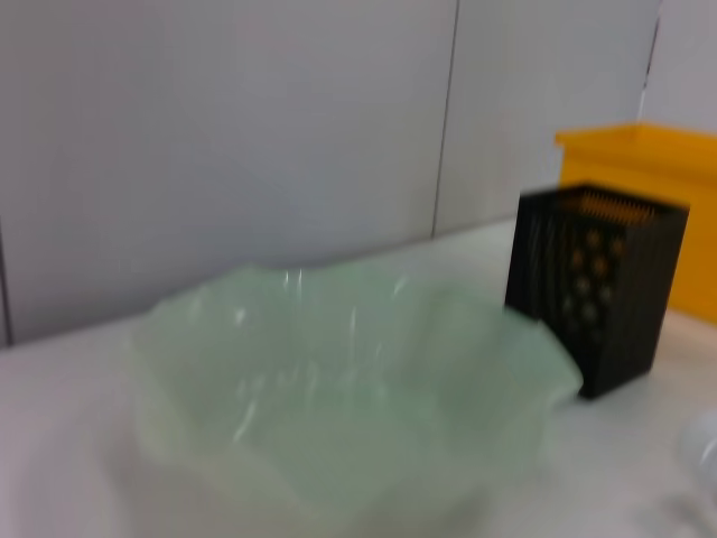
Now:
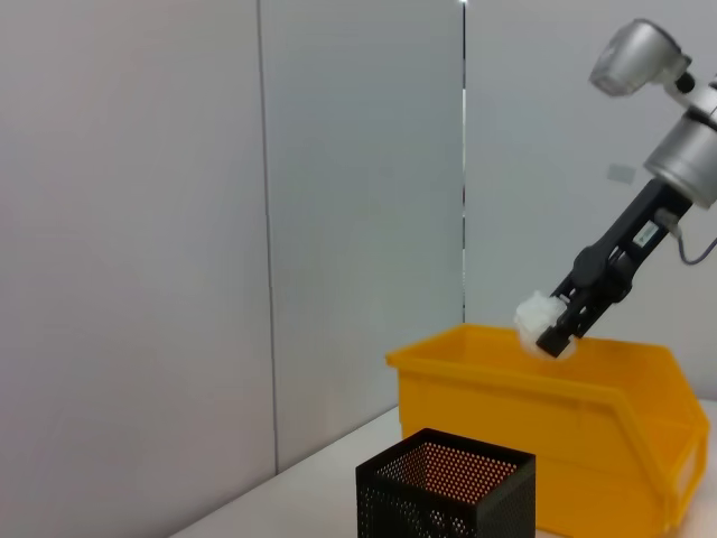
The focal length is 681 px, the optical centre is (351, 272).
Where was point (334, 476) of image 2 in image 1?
[485, 247]
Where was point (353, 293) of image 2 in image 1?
[527, 85]
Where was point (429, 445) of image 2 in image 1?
[588, 193]
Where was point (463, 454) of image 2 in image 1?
[617, 202]
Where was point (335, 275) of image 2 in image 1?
[513, 63]
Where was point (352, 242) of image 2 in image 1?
[534, 33]
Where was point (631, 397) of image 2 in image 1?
out of view
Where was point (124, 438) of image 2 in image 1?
[317, 174]
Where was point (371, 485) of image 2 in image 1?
[534, 212]
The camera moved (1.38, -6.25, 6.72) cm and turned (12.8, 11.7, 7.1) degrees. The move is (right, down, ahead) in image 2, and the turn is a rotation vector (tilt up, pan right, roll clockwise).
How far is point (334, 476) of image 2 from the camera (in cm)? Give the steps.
Match in image 1: (485, 247)
Lens distortion: small
Without the rotation = (485, 247) rotated by (-12.8, -11.7, -7.1) degrees = (350, 392)
Parallax in y = 392 − 476 = -84 px
Pixels from centre = 392 − 272 = 120 px
Depth = (focal length × move down − pixels from centre × move ahead) / parallax = (681 × (-6.25) − 120 × 6.72) / (-84) = (-4256.25 − 806.4) / (-84) = -5062.65 / (-84) = 60.3 cm
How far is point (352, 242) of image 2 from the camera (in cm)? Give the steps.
Match in image 1: (534, 33)
Lens distortion: small
Without the rotation = (534, 33) rotated by (-12.8, -11.7, -7.1) degrees = (366, 188)
Parallax in y = 188 − 242 = -54 px
Pixels from centre = 188 − 272 = -84 px
Depth = (focal length × move down − pixels from centre × move ahead) / parallax = (681 × (-6.25) − (-84) × 6.72) / (-54) = (-4256.25 − (-564.48)) / (-54) = -3691.77 / (-54) = 68.4 cm
